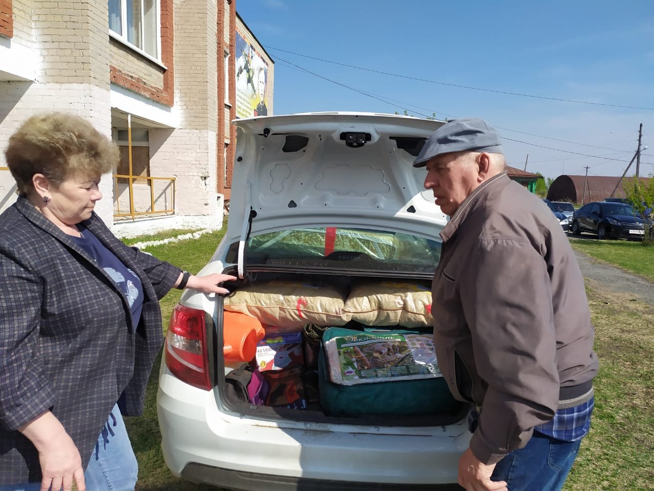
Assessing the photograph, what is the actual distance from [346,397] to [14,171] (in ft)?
5.57

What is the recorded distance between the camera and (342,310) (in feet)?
8.55

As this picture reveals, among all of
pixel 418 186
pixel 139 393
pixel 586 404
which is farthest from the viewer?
pixel 418 186

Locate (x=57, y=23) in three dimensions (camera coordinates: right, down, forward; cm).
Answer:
(-479, -393, 796)

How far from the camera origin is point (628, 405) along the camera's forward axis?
3.53 m

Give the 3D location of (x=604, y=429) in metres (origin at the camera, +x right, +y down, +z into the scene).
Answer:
(1.97, 1.31, 3.18)

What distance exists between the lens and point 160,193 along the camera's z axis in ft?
43.3

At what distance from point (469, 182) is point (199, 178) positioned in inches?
499

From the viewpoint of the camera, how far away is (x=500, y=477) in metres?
1.48

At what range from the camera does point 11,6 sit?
7.27m

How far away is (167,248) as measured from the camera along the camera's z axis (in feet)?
33.4

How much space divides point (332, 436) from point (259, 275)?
58.6 inches

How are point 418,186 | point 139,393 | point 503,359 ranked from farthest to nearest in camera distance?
1. point 418,186
2. point 139,393
3. point 503,359

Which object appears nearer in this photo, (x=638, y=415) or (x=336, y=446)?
(x=336, y=446)

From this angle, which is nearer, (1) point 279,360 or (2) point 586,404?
(2) point 586,404

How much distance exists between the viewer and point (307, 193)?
281cm

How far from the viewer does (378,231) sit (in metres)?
2.79

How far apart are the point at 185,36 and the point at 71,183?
43.7 ft

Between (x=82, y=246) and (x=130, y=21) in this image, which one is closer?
(x=82, y=246)

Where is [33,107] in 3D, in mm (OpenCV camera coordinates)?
(-5324, -2507, 8133)

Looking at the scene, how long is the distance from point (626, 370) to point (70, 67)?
31.1 feet

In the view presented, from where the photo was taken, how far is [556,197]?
5547 centimetres

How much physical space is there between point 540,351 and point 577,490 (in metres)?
1.92
